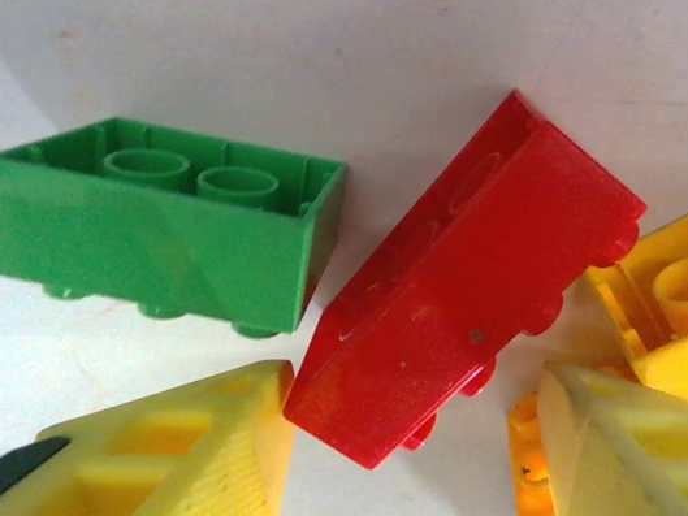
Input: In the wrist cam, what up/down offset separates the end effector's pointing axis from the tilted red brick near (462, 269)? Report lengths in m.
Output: up by 0.031 metres
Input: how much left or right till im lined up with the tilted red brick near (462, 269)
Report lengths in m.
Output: right by 0.006 metres
